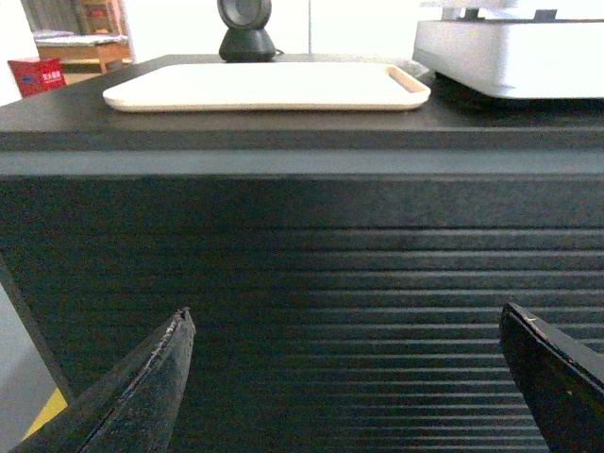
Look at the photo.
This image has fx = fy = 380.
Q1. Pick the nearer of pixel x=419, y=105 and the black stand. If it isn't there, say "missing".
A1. pixel x=419, y=105

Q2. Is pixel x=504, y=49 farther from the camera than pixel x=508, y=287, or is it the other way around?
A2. pixel x=508, y=287

